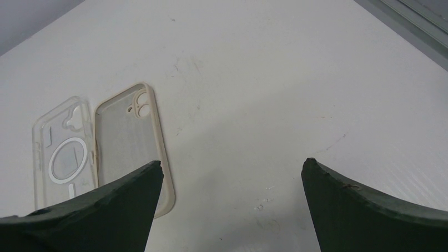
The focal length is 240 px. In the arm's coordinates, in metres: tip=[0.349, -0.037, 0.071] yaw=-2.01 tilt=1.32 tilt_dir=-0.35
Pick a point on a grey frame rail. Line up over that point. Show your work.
Grey frame rail: at (421, 33)
Spot straight below the gripper: (256, 183)
Error right in the picture ~ 0.153 m
Error up in the picture ~ 0.122 m
Picture right, in the arm's axes = (cos(yaw), sin(yaw)) = (cos(-2.01), sin(-2.01)) = (-0.425, -0.905)
Picture up, in the arm's axes = (-sin(yaw), cos(yaw)) = (0.905, -0.425)
Move = error right * picture right + error up * picture up = 0.153 * (-0.425, -0.905) + 0.122 * (0.905, -0.425) = (0.045, -0.190) m
Target = tip + move = (0.349, -0.037) + (0.045, -0.190) = (0.394, -0.227) m
Length of the move = sqrt(0.045**2 + (-0.190)**2) = 0.195 m
Already lined up (within 0.02 m)? 0.195 >= 0.02, so no
